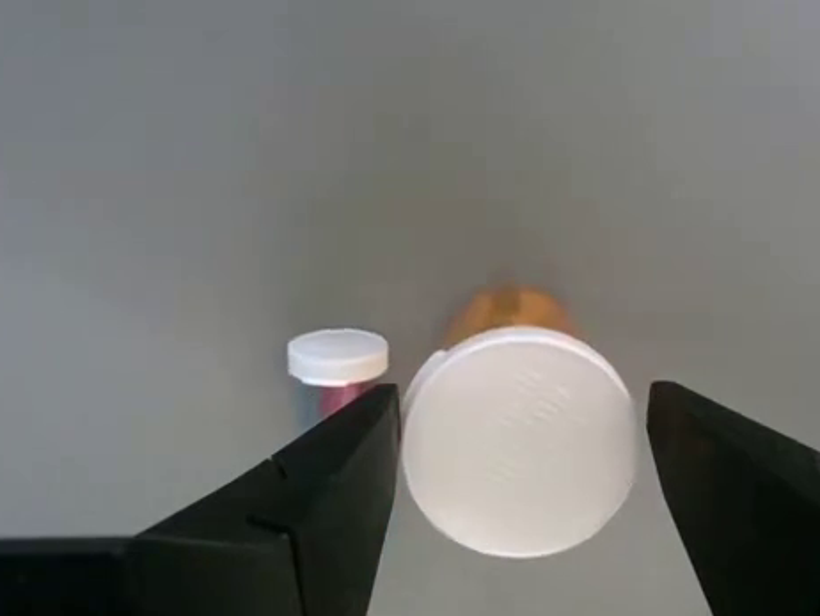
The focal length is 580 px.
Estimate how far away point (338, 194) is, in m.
0.16
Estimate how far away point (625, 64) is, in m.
0.15
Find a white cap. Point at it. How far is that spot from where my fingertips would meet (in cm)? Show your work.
Where the fingertips would meet: at (537, 417), depth ≈ 10.9 cm
White cap: at (338, 355), depth ≈ 15.3 cm
Forward = object depth - fingertip depth = 15.3 - 10.9 = 4.4 cm
Right of the fingertips ≈ -4.8 cm
Down from the fingertips ≈ -0.9 cm
Straight-line distance = √(forward² + right² + down²) = √(4.4² + (-4.8)² + (-0.9)²) = 6.6 cm
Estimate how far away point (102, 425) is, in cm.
17.6
